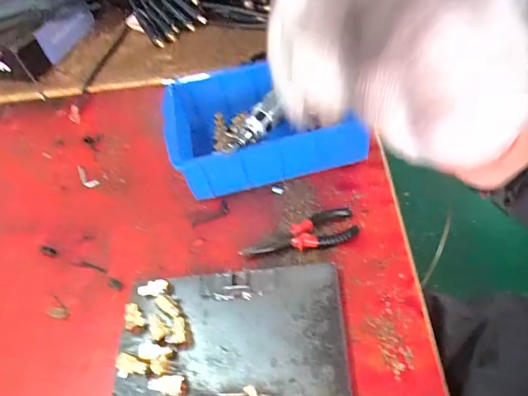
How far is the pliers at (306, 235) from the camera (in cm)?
54.9
